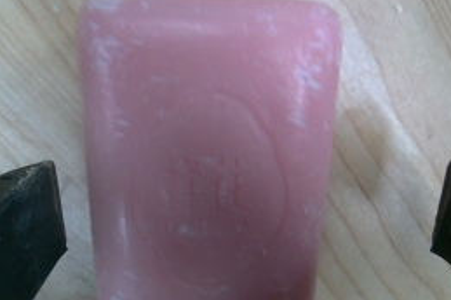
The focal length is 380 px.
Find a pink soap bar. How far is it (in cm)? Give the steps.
Position in the image: (208, 163)
Edges: (86, 163), (329, 163)
Size in the image = 329 - 86 = 243 px
Physical size ≈ 4.7 cm
Depth = focal length · physical size / size in the image = 380 · 4.7 / 243 = 7.3 cm
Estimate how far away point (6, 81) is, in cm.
9.5
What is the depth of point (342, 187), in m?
0.107
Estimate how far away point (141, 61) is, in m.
0.066
